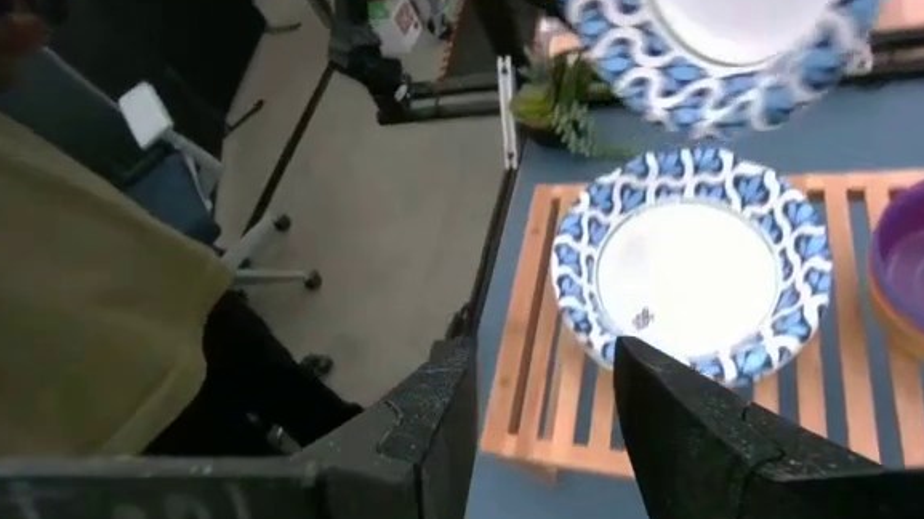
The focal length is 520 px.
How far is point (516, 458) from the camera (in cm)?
39.6
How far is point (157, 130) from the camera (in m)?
1.38
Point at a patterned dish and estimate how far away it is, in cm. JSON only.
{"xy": [692, 263], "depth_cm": 39.6}
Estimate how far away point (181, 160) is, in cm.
167.9
